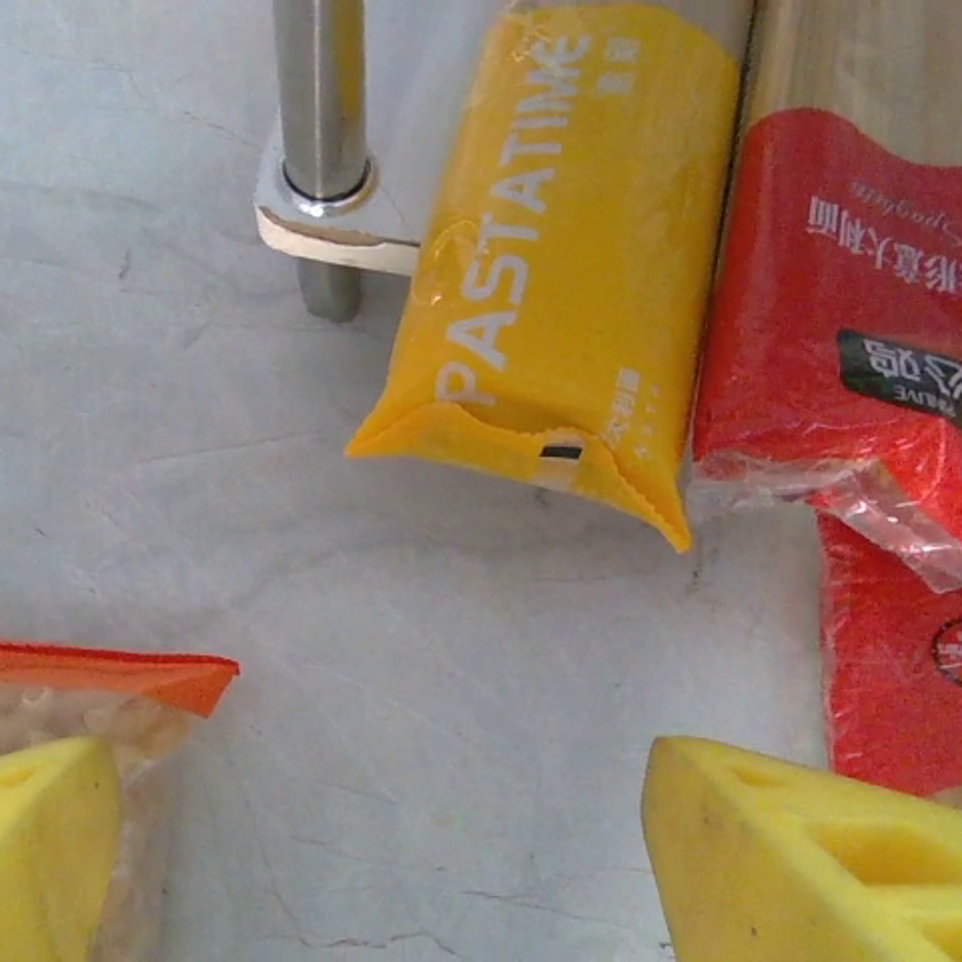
Suppose the picture is rotated 270 degrees counterclockwise. Is the red pack at (852, 389) then in the top or bottom half? Bottom.
If the red pack at (852, 389) got shoved toward the yellow spaghetti pack at (544, 355), would it move to the right from the camera's view? No.
